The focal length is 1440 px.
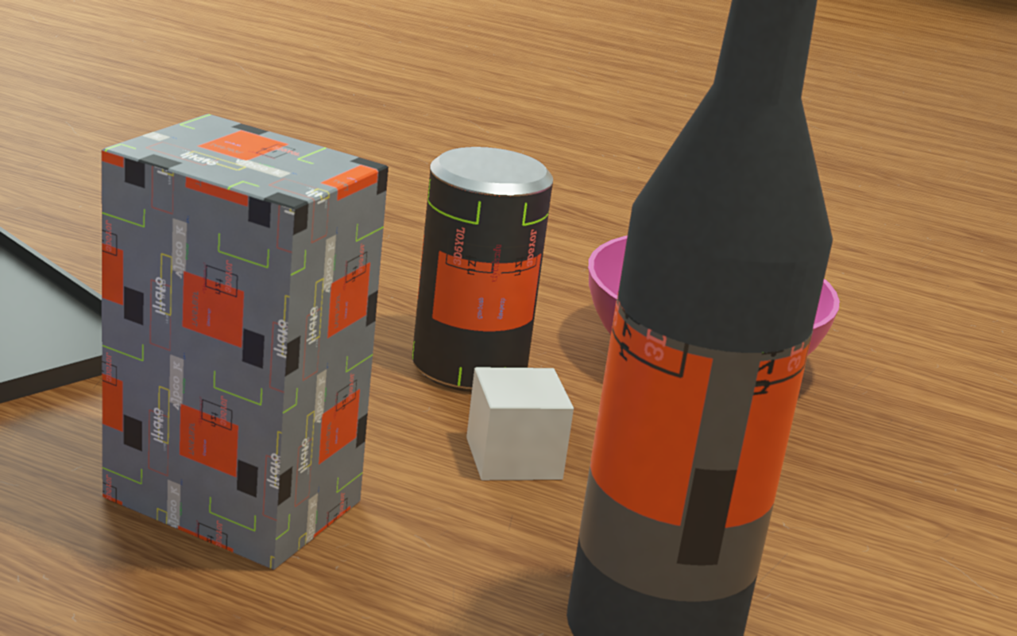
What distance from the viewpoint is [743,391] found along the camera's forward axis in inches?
20.88

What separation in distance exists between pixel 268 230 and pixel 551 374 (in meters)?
0.215

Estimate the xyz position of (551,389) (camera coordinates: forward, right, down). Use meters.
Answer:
(0.716, 0.022, 0.036)

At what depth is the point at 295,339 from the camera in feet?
1.908

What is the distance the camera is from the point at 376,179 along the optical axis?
60.4 centimetres

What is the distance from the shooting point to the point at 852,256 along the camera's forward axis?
105.5cm

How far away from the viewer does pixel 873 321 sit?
3.112 ft

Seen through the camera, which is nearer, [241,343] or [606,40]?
[241,343]

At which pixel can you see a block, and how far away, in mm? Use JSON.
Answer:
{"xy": [519, 424], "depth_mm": 700}

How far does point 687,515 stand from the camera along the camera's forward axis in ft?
1.811

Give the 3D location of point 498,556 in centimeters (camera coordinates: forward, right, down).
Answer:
(65.2, -0.4, 10.8)

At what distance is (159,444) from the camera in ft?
2.065

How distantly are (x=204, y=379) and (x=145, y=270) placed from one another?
52 millimetres

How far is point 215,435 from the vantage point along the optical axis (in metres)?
0.612

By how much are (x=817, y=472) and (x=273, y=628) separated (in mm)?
312

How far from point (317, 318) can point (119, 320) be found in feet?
0.297

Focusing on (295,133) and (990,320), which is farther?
(295,133)

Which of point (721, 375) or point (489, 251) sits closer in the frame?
point (721, 375)
